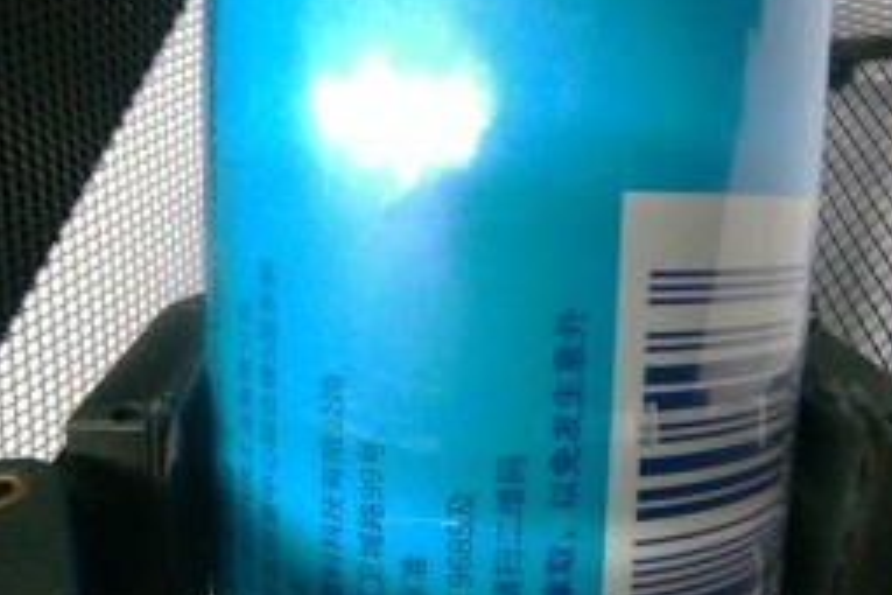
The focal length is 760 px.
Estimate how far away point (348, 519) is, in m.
0.06
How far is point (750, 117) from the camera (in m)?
0.06
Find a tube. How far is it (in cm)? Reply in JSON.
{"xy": [477, 239], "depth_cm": 5.7}
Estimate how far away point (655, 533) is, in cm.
6.2
